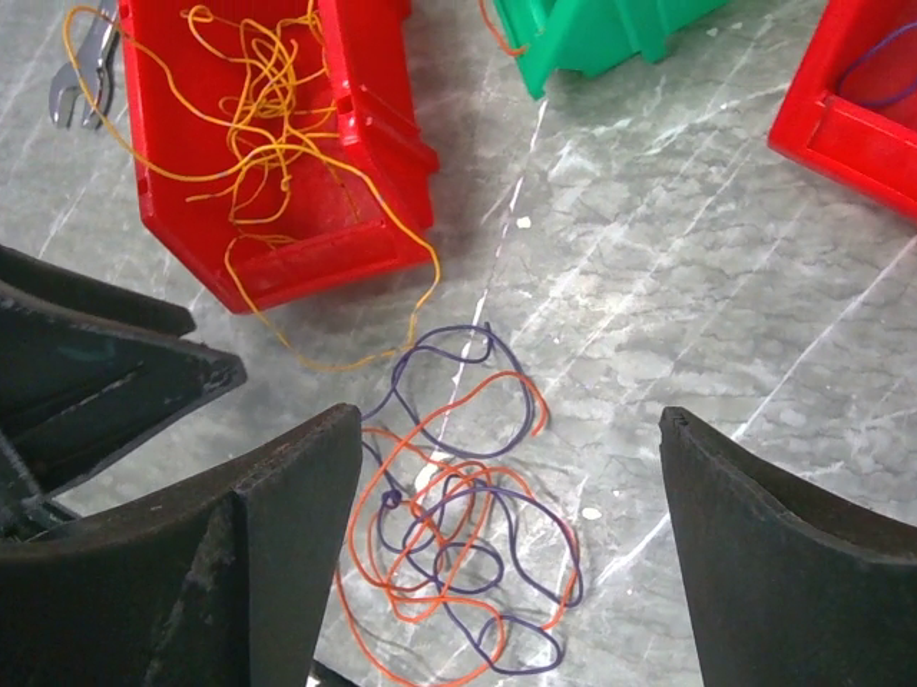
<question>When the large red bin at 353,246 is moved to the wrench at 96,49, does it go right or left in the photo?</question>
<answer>left</answer>
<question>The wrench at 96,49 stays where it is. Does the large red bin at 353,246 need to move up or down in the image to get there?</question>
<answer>up</answer>
